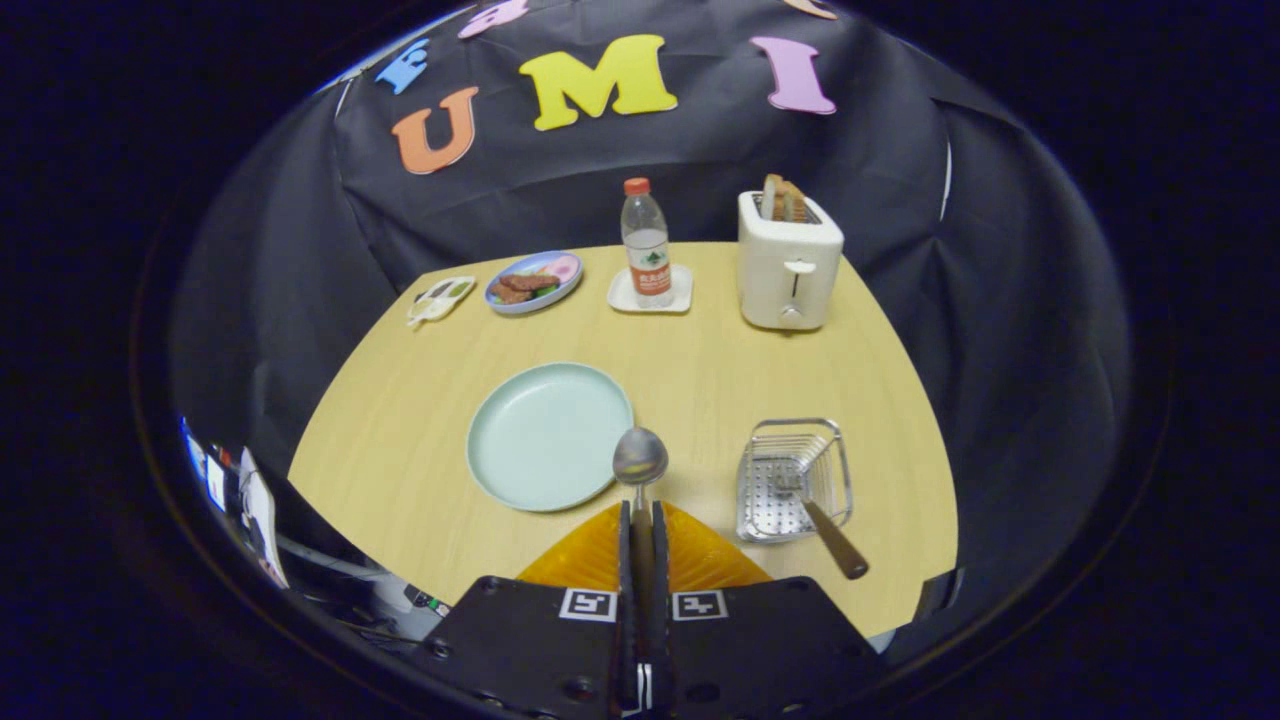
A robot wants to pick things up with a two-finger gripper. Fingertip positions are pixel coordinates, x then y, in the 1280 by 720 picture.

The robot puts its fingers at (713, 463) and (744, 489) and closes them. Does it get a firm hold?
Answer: No

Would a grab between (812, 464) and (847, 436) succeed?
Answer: Yes

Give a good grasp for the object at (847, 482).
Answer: [[810, 458], [852, 449]]

